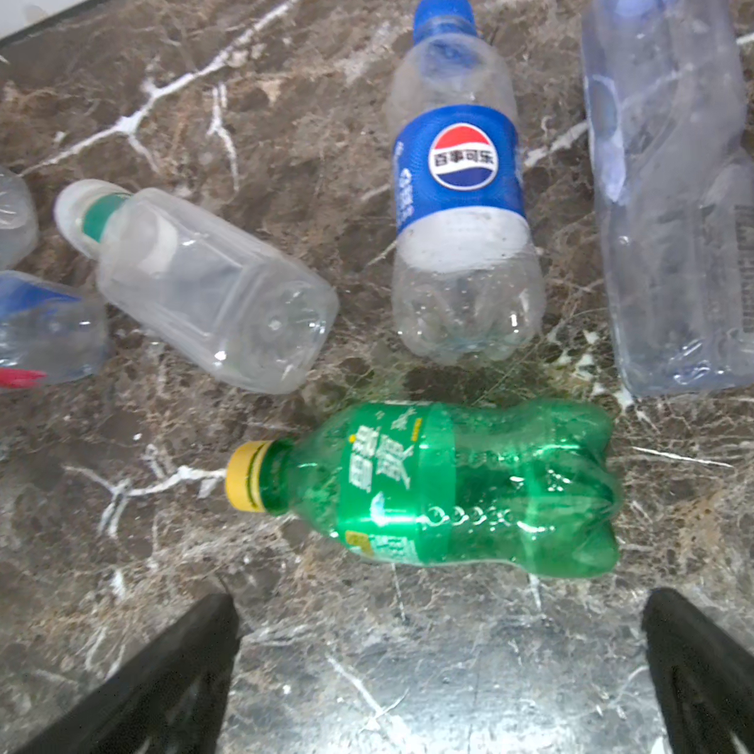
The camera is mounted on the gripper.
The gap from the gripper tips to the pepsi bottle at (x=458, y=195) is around 13.0cm.
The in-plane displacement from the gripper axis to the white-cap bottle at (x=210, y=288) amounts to 9.0cm left and 3.9cm up.
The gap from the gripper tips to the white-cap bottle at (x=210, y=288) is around 14.5cm.
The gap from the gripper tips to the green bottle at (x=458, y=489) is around 5.4cm.
